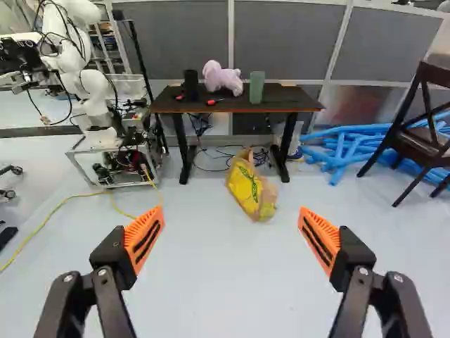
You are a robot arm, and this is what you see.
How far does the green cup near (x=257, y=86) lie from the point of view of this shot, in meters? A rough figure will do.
0.99m.
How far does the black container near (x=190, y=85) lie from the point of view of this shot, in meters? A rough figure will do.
1.03m.
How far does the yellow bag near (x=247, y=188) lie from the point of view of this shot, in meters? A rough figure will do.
1.20m.
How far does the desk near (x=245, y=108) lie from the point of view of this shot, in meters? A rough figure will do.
1.02m.
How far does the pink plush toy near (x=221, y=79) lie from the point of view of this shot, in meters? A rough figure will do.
1.12m.
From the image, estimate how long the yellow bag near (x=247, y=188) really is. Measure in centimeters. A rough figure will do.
It's about 49cm long.
